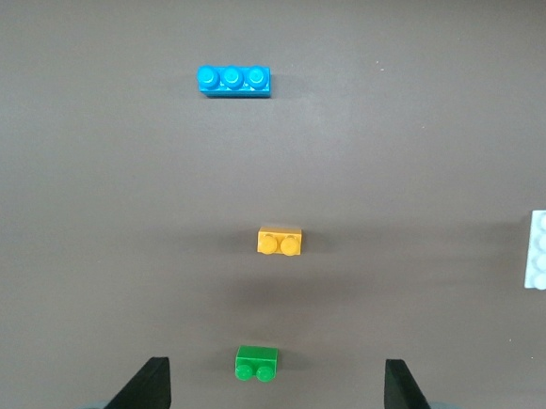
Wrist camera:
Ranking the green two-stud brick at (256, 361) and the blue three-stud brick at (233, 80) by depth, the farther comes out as the green two-stud brick.
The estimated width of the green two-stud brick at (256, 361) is 43mm.
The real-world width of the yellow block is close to 36mm.
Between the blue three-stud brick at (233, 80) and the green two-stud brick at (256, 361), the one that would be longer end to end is the blue three-stud brick.
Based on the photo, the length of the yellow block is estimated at 60mm.
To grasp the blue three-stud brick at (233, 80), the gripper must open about 39mm.
